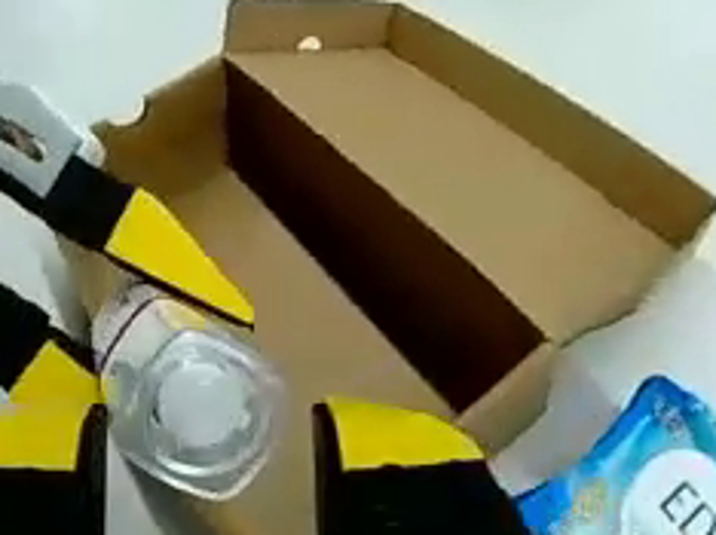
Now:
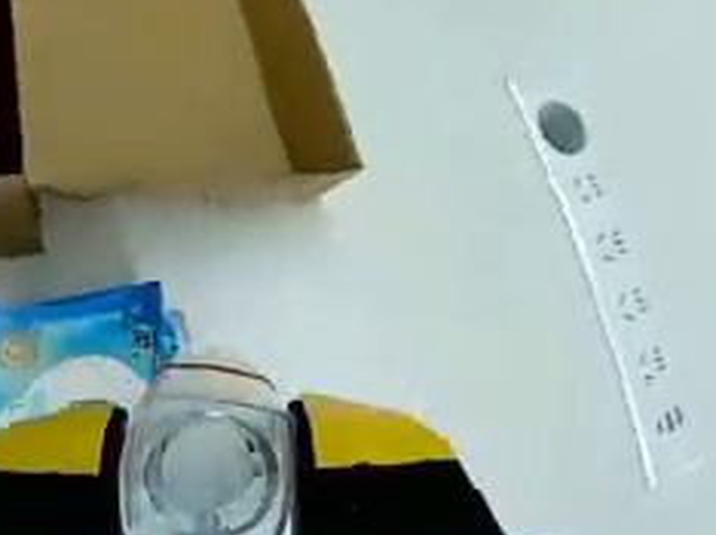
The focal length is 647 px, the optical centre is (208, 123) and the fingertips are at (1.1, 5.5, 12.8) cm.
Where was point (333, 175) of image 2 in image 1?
[704, 223]
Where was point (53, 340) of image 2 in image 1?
[612, 473]
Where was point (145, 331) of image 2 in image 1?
[672, 415]
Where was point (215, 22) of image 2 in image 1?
[525, 166]
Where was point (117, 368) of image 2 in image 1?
[671, 456]
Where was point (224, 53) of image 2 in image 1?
[555, 185]
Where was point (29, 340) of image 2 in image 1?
[596, 485]
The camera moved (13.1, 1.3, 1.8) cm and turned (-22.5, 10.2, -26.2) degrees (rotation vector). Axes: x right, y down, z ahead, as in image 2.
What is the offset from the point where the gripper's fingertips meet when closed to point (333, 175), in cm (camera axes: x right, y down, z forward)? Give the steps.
In image 1: (704, 223)
Lens distortion: too large to triangulate
Estimated depth ≈ 29.8 cm
Right of the camera ≈ 5.9 cm
Down from the camera ≈ 2.5 cm
From the fingertips = (right, down, depth) − fingertips = (5.9, 2.5, 29.8) − (1.1, 5.5, 12.8) = (4.8, -3.0, 17.0) cm
Would closing now pinch that exact spot? no
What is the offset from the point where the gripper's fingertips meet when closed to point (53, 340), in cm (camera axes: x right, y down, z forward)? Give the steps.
In image 1: (612, 473)
Lens distortion: too large to triangulate
Estimated depth ≈ 25.5 cm
Right of the camera ≈ -6.5 cm
Down from the camera ≈ 9.1 cm
From the fingertips = (right, down, depth) − fingertips = (-6.5, 9.1, 25.5) − (1.1, 5.5, 12.8) = (-7.6, 3.6, 12.7) cm
Would closing now pinch that exact spot? no
